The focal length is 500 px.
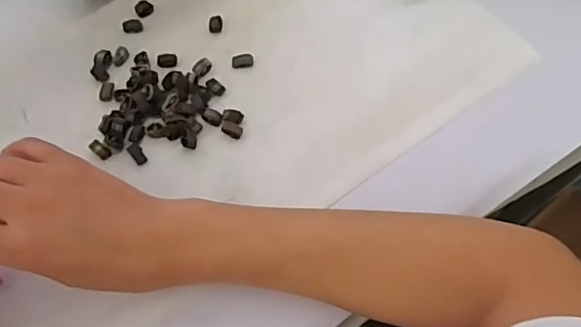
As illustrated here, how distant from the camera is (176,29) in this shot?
1.692 feet

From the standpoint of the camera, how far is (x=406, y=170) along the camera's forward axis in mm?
427

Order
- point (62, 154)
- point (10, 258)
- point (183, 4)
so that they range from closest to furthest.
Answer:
point (10, 258), point (62, 154), point (183, 4)

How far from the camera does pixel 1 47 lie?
51.4cm

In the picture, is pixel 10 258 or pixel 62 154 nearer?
pixel 10 258

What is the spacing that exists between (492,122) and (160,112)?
0.295 meters

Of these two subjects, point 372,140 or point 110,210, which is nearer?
point 110,210

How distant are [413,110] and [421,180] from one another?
69 millimetres

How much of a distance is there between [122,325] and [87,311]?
0.093 ft

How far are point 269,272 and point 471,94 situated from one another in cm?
25.1

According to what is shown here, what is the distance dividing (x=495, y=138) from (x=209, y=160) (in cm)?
25.0

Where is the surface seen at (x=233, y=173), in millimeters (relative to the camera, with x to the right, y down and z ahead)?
(-48, 10, 436)

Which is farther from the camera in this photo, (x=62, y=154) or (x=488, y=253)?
(x=62, y=154)

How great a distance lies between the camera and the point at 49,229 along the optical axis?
32.0 centimetres

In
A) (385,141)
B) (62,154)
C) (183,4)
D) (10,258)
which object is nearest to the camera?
(10,258)

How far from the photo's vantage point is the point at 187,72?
48.0 centimetres

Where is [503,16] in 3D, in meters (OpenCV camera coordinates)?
(0.210, -0.143, 0.495)

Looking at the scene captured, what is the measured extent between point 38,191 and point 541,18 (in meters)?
0.469

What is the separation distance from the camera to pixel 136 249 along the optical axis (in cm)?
33.3

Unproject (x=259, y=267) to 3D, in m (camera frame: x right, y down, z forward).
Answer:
(-0.021, 0.072, 0.344)

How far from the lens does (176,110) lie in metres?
0.458

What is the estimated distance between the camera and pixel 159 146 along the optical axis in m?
0.455

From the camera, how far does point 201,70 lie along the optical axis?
1.592 feet
